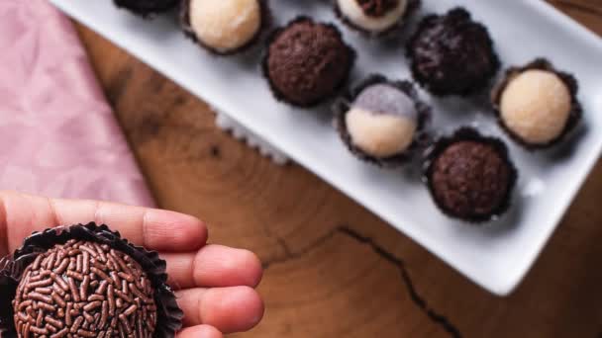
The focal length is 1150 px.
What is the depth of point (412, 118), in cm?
44.6
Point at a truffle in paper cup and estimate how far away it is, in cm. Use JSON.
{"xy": [382, 121], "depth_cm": 44.3}
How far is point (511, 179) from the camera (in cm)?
44.6
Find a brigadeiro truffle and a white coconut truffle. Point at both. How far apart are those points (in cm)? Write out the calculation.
Brigadeiro truffle: at (452, 54), depth ~ 44.3 cm
White coconut truffle: at (536, 106), depth ~ 44.0 cm
Gap in the image plane ~ 3.7 cm
Depth gap = 44.3 - 44.0 = 0.3 cm
Straight-line distance = sqrt(gap in the image plane**2 + depth gap**2) = sqrt(3.7**2 + 0.3**2) = 3.7 cm
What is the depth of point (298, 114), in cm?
46.4
